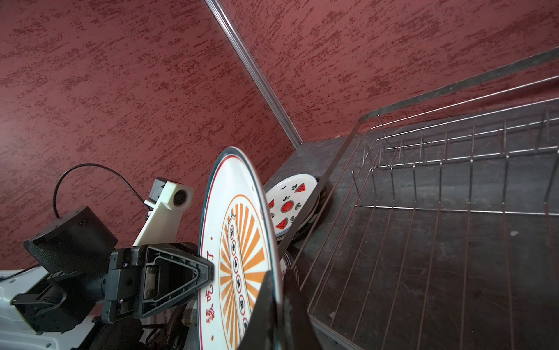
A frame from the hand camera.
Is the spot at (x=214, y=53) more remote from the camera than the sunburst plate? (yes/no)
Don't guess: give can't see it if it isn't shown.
yes

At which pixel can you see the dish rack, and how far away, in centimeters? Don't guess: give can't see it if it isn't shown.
(x=438, y=212), 30.1 cm

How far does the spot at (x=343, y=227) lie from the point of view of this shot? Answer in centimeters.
The depth at the spot at (x=343, y=227) is 37.8 cm.

